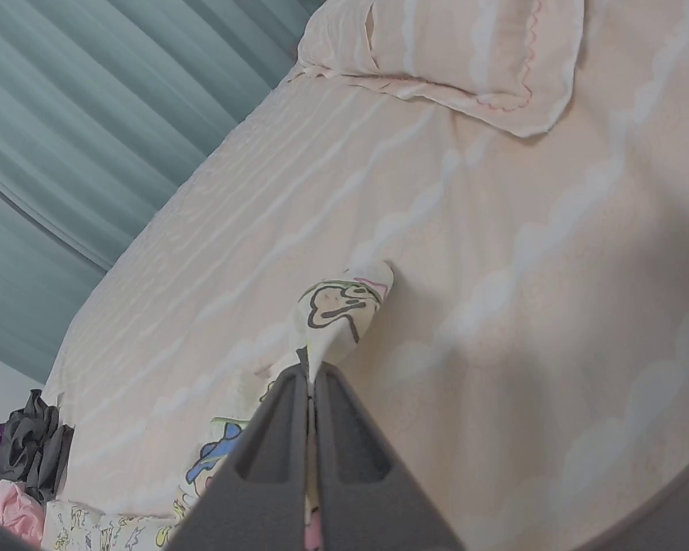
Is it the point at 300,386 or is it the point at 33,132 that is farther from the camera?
the point at 33,132

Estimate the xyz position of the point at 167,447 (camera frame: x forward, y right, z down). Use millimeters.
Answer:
(207, -138, 148)

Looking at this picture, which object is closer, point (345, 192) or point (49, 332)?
point (345, 192)

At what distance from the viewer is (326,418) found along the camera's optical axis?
2.92 inches

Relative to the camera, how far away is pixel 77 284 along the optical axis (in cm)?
124.2

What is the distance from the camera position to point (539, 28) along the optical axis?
0.144m

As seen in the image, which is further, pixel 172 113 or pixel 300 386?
pixel 172 113

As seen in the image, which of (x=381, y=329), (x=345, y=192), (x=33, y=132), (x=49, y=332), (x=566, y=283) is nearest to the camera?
(x=566, y=283)

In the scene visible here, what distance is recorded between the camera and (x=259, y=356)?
0.660ft

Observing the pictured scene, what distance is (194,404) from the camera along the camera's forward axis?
21.7cm

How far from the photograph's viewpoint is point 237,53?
36.49 inches

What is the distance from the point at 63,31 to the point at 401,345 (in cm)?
152.7

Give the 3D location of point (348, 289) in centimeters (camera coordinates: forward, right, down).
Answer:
(12.6, 0.2, 0.6)

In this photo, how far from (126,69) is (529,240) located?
54.69 inches

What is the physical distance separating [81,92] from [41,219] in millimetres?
681

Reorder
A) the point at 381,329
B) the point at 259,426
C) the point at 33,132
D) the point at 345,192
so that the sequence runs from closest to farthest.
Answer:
the point at 259,426 → the point at 381,329 → the point at 345,192 → the point at 33,132

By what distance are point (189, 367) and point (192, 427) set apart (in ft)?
0.211

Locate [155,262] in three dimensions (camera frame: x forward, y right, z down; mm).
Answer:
(560, -401, -16)

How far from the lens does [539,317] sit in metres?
0.112

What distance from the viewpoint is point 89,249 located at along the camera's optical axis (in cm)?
117.1

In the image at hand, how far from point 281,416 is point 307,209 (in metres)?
0.212

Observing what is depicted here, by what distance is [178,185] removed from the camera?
1163 millimetres

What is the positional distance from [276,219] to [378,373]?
0.660 ft
